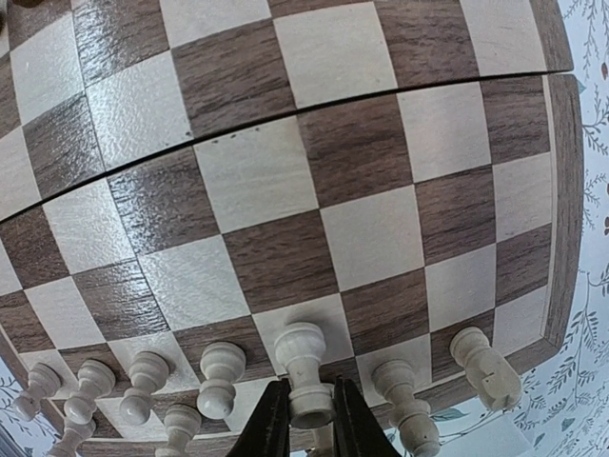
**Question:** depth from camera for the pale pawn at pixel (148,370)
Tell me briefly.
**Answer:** 4.0 in, roughly.

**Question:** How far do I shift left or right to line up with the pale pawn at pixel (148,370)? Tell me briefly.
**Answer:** That's 2.3 in to the left.

